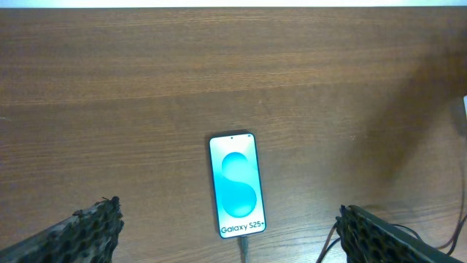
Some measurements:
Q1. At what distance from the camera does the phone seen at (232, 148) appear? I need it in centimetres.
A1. 37.8 centimetres

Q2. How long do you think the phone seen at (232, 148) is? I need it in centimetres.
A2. 15.7 centimetres

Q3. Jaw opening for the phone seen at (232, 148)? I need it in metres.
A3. 0.074 metres

